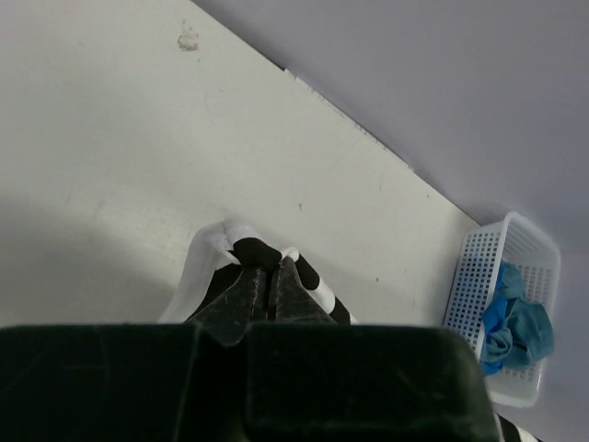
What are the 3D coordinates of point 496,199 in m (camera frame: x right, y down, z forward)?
(0.403, -0.049, 0.691)

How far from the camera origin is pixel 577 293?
0.77m

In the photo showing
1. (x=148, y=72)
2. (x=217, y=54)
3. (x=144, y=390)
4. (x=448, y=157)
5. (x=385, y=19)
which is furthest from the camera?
(x=448, y=157)

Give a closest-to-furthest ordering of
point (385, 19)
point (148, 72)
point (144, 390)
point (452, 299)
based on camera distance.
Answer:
point (144, 390)
point (385, 19)
point (148, 72)
point (452, 299)

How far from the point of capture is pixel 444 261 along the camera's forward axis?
0.74 metres

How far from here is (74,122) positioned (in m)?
0.40

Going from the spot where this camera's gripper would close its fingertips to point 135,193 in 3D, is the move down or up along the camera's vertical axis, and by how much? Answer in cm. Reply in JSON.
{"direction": "up", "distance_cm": 5.3}

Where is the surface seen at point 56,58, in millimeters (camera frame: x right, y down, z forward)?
(-250, -180, 387)

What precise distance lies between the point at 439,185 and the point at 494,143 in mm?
189

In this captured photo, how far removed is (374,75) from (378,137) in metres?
0.16

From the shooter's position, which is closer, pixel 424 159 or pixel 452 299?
pixel 424 159

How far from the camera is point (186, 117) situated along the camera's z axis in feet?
1.51

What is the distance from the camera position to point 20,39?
0.37 meters

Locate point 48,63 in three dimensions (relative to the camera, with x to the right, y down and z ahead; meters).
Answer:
(-0.257, -0.173, 0.383)

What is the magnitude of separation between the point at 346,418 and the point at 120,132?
0.46 metres

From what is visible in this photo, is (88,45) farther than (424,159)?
No

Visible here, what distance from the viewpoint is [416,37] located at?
0.41 m

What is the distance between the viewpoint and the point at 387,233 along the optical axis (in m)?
0.66

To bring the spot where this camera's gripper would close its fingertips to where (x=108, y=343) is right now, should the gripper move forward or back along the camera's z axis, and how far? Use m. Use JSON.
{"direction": "back", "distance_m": 0.115}

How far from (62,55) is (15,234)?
0.651 feet

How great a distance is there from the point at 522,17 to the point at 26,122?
50.9 centimetres

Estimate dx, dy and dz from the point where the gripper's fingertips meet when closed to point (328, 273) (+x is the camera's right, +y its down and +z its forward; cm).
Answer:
(7.0, 6.1, 43.1)

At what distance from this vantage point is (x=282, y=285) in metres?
0.11

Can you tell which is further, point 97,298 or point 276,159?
point 276,159

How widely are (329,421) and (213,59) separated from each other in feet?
1.71

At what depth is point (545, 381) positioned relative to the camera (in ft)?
2.46

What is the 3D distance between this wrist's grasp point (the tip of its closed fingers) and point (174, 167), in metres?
0.34
